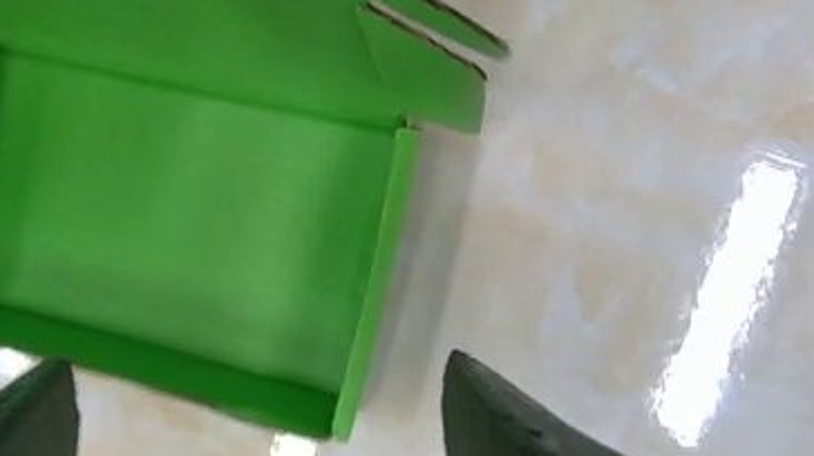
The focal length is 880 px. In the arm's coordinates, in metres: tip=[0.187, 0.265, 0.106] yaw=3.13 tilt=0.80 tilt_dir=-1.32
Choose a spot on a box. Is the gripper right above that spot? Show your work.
Box: pixel (182, 112)
Spot straight below the gripper: (354, 294)
Gap right in the image ≈ -0.048 m
Gap up in the image ≈ 0.048 m
Image right, in the arm's axes = (cos(yaw), sin(yaw)) = (cos(3.13), sin(3.13)) = (-1.000, 0.012)
Image up, in the arm's axes = (-sin(yaw), cos(yaw)) = (-0.012, -1.000)
Move = gap right × image right + gap up × image up = -0.048 × (-1.000, 0.012) + 0.048 × (-0.012, -1.000) = (0.047, -0.049) m
Goal = tip + move = (0.187, 0.265) + (0.047, -0.049) = (0.234, 0.216) m
Distance to move = √(0.047² + (-0.049)²) = 0.068 m
Lined up (within 0.02 m)? 0.068 ≥ 0.02, so no
